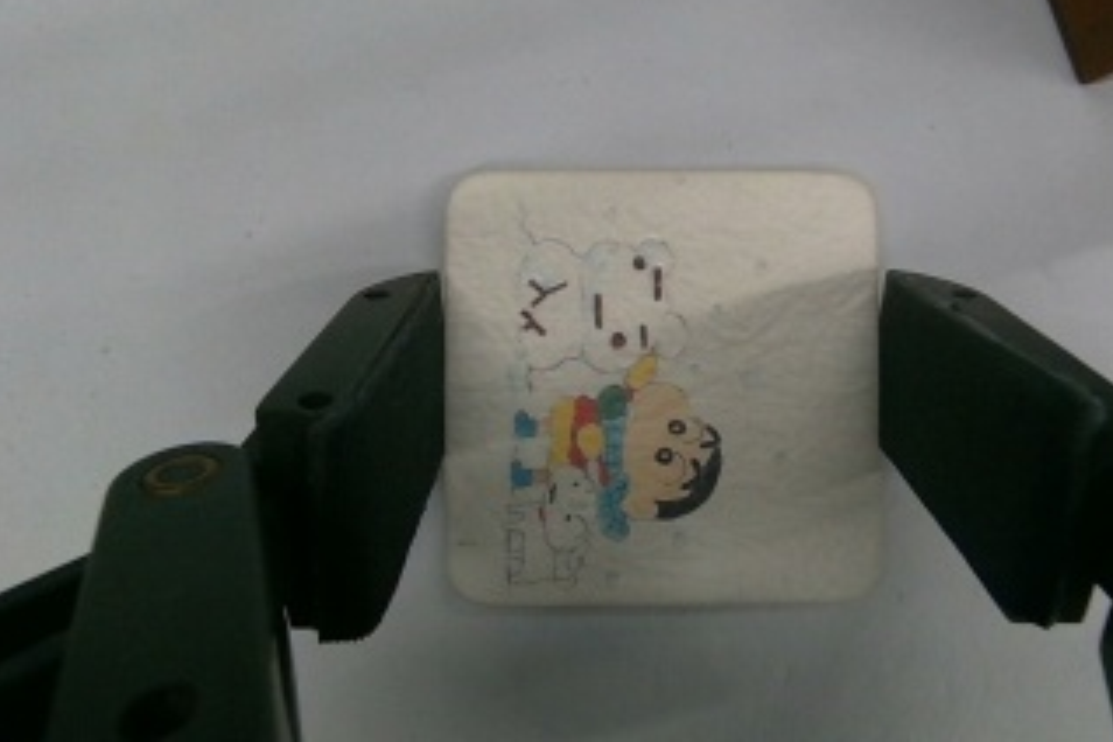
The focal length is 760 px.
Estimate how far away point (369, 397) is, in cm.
6.8
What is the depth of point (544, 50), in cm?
10.7
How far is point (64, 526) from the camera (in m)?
0.10
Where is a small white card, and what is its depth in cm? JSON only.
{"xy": [659, 467], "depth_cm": 10.1}
